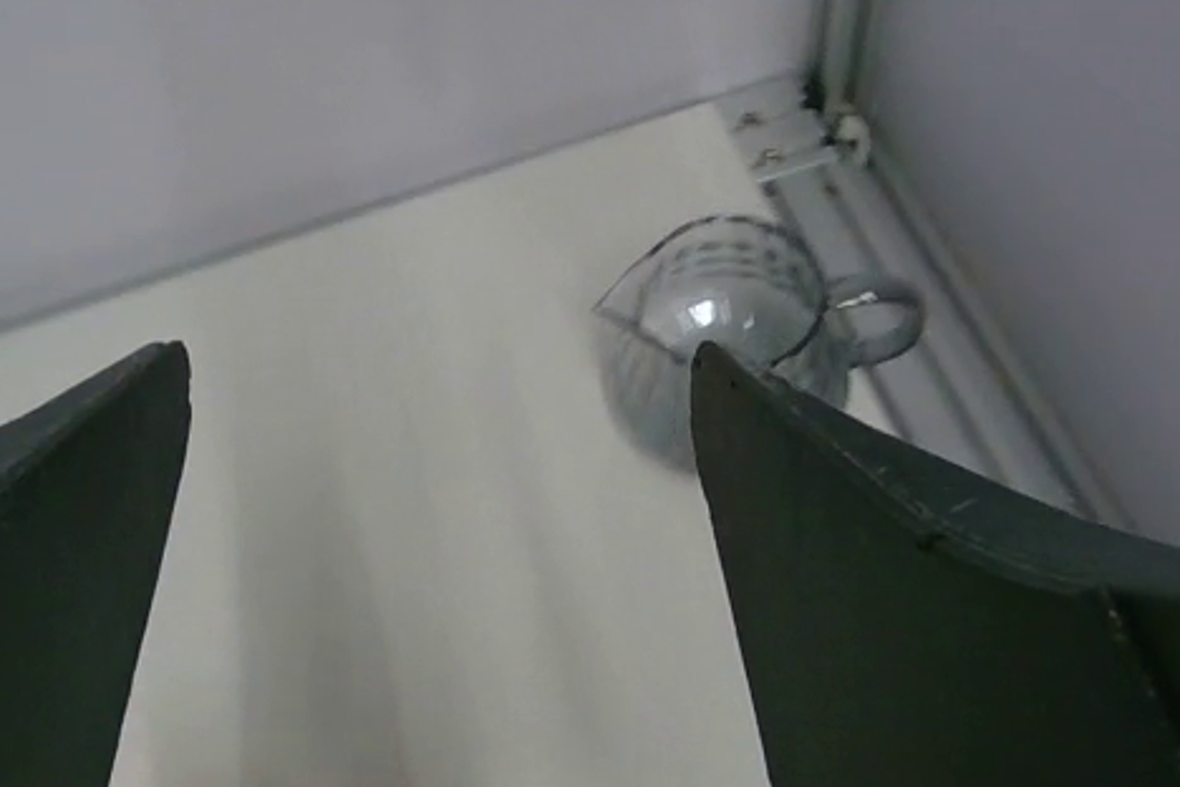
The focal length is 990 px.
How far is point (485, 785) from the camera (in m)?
0.408
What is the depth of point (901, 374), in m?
0.475
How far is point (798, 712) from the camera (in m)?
0.105
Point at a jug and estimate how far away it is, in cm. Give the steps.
Location: (727, 278)
Opposite edges: (604, 382), (857, 274)
Span in the image = √((857 - 604)² + (382 - 274)²) = 275 px
Actual span ≈ 14.1 cm
Depth = focal length · actual span / span in the image = 990 · 14.1 / 275 = 50.8 cm
